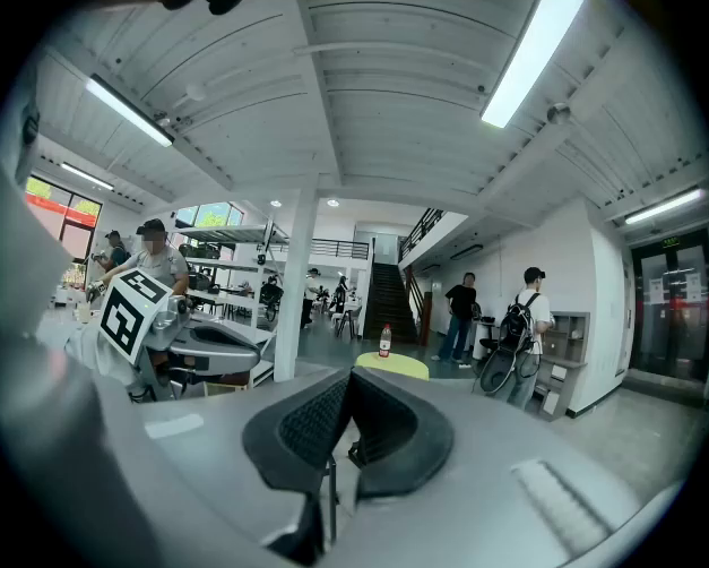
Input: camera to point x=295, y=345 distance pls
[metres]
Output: I'd say 2.158 metres.
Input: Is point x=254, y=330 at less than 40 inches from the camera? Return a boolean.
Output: False
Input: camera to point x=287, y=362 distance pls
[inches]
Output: It's 78.5 inches away.
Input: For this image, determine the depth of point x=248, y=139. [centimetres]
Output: Roughly 150.8 centimetres.
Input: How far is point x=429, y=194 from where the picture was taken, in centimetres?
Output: Depth: 211.4 centimetres.
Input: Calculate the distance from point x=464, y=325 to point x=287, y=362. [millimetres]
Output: 3091 millimetres or so.
